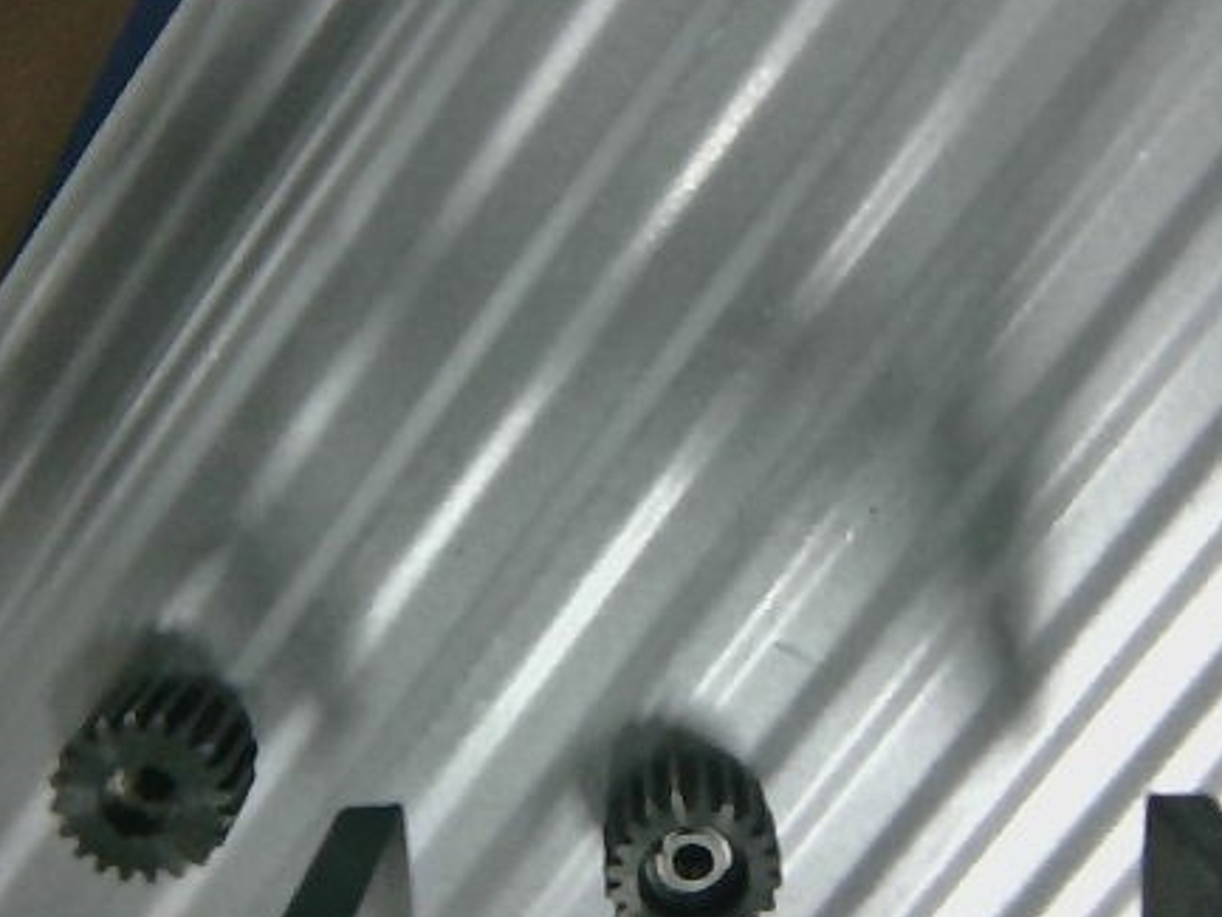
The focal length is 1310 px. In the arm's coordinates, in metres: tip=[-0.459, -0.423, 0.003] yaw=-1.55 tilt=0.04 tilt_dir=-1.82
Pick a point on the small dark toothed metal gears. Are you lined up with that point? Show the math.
Small dark toothed metal gears: at (687, 847)
Spot straight below the gripper: (768, 839)
Offset right in the image ≈ -0.010 m
Offset up in the image ≈ -0.002 m
Image right, in the arm's axes = (cos(yaw), sin(yaw)) = (cos(-1.55), sin(-1.55)) = (0.021, -1.000)
Image up, in the arm's axes = (-sin(yaw), cos(yaw)) = (1.000, 0.021)
Move = offset right × image right + offset up × image up = -0.010 × (0.021, -1.000) + (-0.002) × (1.000, 0.021) = (-0.002, 0.010) m
Goal = tip + move = (-0.459, -0.423) + (-0.002, 0.010) = (-0.461, -0.413) m
Length of the move = √((-0.002)² + 0.010²) = 0.010 m
Lined up (within 0.02 m)? 0.010 < 0.02, so yes
